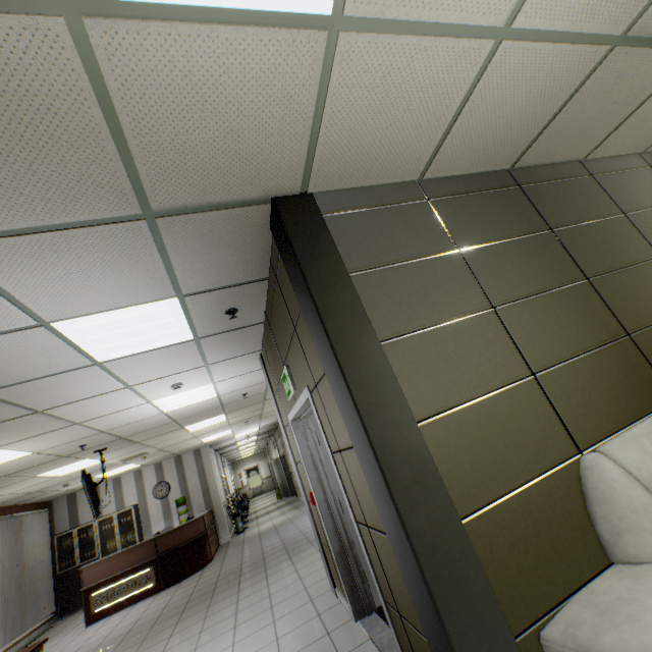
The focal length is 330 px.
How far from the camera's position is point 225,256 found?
2.61 m

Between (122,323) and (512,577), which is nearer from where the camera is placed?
(512,577)

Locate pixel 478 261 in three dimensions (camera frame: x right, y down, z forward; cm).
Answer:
(113, -48, 242)

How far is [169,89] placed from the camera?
56.3 inches

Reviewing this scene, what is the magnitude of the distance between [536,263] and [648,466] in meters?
1.47

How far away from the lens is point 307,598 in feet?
14.1

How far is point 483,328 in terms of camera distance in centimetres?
217

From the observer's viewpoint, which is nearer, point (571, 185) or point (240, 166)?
point (240, 166)

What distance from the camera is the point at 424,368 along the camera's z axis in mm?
1956

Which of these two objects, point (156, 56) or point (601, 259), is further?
point (601, 259)

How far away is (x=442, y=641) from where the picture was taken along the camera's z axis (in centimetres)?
146

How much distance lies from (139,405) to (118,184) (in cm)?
443

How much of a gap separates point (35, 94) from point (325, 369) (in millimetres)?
1821

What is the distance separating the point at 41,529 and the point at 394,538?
12869mm

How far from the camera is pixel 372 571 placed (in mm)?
2279

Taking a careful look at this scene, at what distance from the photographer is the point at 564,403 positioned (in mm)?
2061

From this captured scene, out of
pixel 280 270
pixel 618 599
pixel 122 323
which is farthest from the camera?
pixel 122 323

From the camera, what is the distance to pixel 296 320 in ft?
8.33

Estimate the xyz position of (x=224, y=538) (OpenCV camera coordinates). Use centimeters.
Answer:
(-349, 731, 1123)

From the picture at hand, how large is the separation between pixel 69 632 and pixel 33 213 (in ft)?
34.5

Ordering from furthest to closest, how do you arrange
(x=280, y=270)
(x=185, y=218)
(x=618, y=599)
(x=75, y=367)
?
(x=75, y=367) → (x=280, y=270) → (x=185, y=218) → (x=618, y=599)

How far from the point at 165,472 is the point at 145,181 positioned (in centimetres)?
1254

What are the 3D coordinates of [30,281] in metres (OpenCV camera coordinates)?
(-1.92, -0.29, 2.12)
